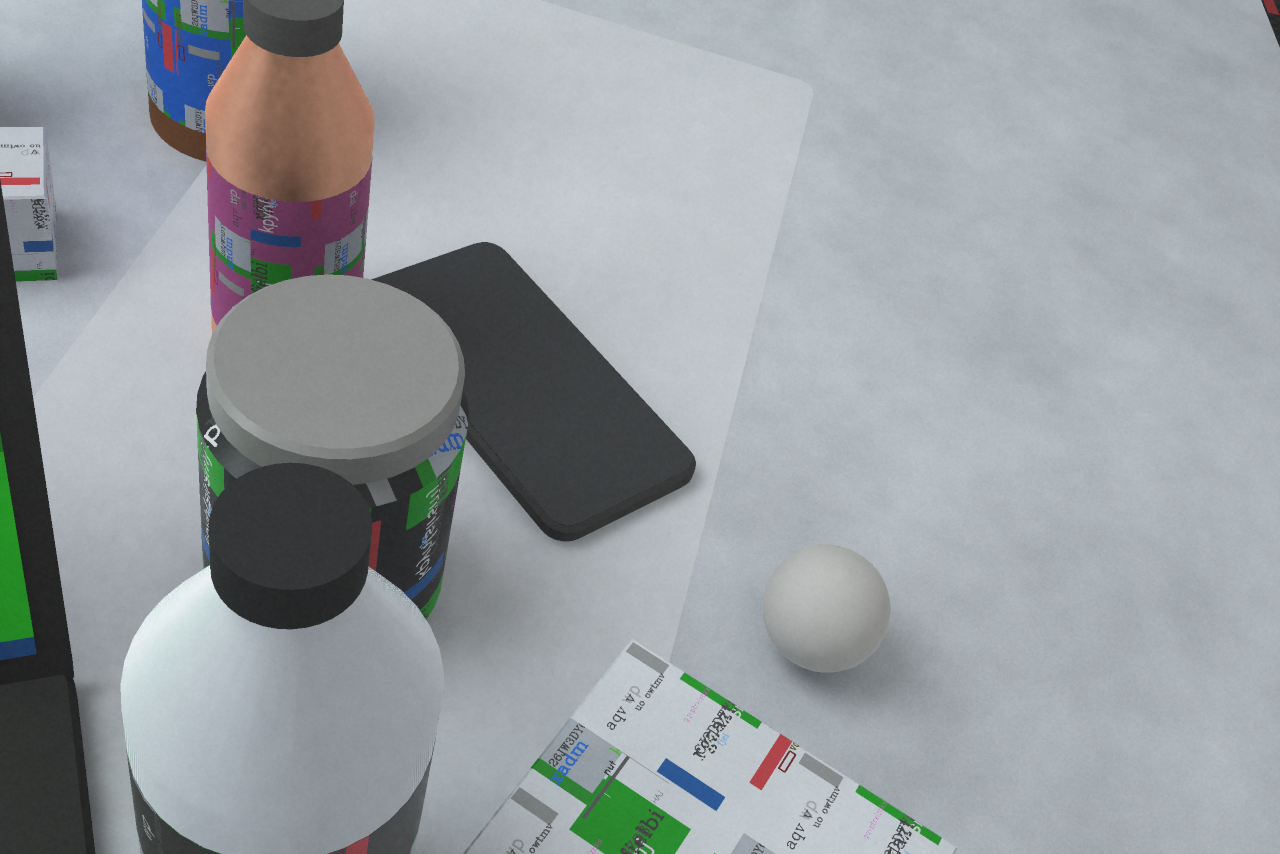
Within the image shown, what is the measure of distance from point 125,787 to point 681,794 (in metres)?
0.16

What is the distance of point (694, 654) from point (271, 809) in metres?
0.22

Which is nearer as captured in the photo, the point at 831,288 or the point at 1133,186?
the point at 831,288

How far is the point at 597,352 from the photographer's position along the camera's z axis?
56.1 centimetres

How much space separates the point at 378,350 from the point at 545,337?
0.528ft

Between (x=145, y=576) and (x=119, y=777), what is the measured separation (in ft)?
0.23

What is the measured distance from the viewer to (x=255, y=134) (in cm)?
45.0

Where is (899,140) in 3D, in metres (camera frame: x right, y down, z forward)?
(0.129, -0.143, 0.714)

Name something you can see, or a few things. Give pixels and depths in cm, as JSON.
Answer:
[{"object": "ball", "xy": [826, 608], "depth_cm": 46.3}, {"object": "phone", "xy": [546, 397], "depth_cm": 54.0}]

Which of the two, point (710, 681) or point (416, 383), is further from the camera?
point (710, 681)

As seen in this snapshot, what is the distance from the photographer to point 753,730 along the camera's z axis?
41.8 cm

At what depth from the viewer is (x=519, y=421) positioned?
529 mm

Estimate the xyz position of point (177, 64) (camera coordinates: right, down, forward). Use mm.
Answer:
(-184, -144, 570)

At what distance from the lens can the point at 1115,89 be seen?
2.585 ft

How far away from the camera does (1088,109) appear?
0.77 meters

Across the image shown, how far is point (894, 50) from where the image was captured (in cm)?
76.9

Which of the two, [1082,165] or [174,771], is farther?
[1082,165]

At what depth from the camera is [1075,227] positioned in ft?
2.28
